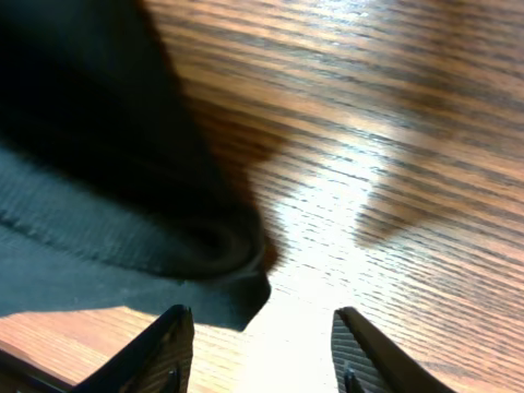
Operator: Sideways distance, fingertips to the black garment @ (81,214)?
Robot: Probably 5.5 centimetres left.
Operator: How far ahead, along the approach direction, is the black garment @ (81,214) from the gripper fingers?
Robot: Looks like 2.4 centimetres.
